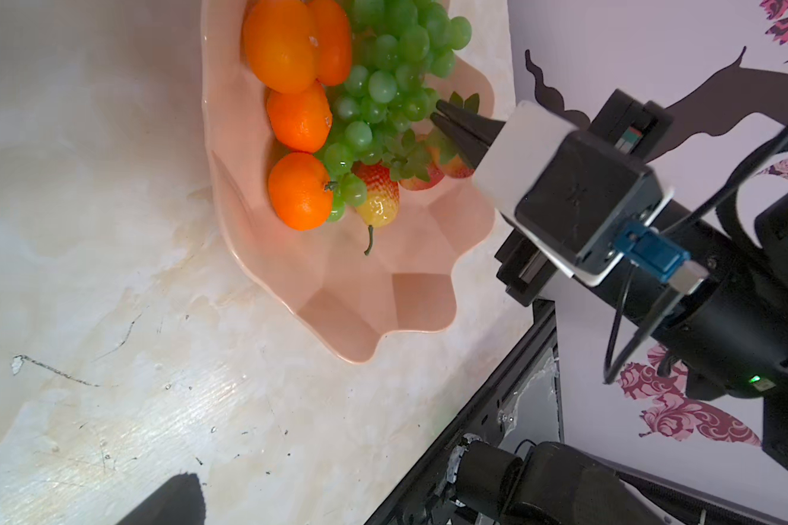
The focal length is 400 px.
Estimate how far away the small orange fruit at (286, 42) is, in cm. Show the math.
Physical size: about 3.5 cm
Edge pixels: (242, 42), (317, 42)
Apparent size = 317 - 242 = 75 px
Distance from the camera = focal length * physical size / apparent size = 400 * 3.5 / 75 = 18.7 cm
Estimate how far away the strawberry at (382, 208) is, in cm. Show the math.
Physical size: about 3.2 cm
Edge pixels: (354, 209), (398, 208)
Apparent size = sqrt((398 - 354)^2 + (209 - 208)^2) = 44 px
Distance from the camera = focal length * physical size / apparent size = 400 * 3.2 / 44 = 29.1 cm
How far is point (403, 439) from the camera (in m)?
0.38
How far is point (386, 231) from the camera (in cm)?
31.3
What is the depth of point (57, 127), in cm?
17.5
